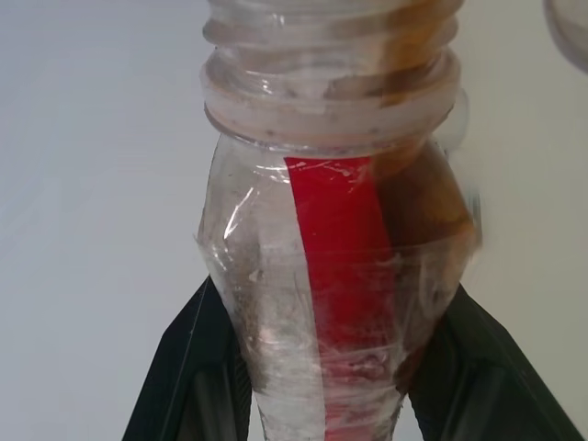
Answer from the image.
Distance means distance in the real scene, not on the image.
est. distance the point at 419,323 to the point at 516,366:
1.7cm
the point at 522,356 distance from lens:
6.5cm
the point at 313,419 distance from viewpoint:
7.4cm
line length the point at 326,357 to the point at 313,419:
1.8cm
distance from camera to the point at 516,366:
6.2cm
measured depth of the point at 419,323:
6.5cm
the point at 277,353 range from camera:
6.7cm
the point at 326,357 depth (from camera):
6.5cm
